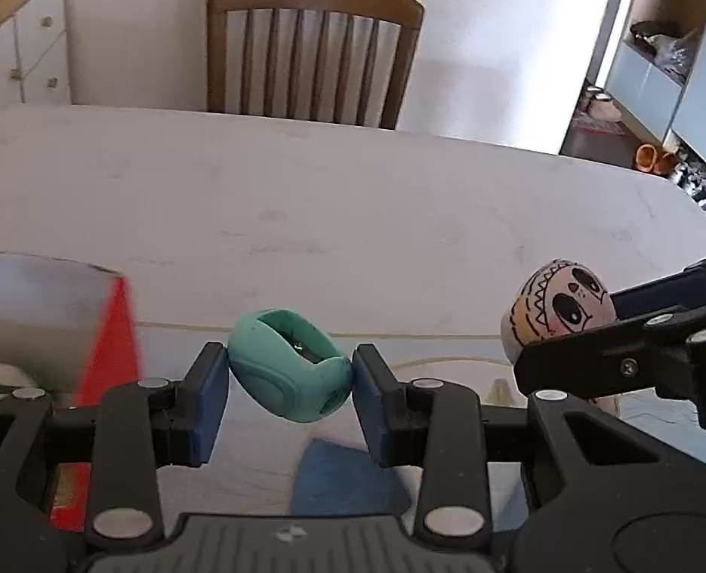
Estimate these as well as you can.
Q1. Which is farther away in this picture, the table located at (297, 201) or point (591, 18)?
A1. point (591, 18)

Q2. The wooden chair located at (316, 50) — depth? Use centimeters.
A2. approx. 113.2 cm

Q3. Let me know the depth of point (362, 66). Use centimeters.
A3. approx. 116.5 cm

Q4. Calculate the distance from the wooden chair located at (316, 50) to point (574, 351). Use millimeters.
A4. approx. 1122 mm

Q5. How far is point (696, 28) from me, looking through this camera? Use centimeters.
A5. approx. 234.8 cm

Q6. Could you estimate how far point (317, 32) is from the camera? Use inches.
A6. approx. 43.6 in

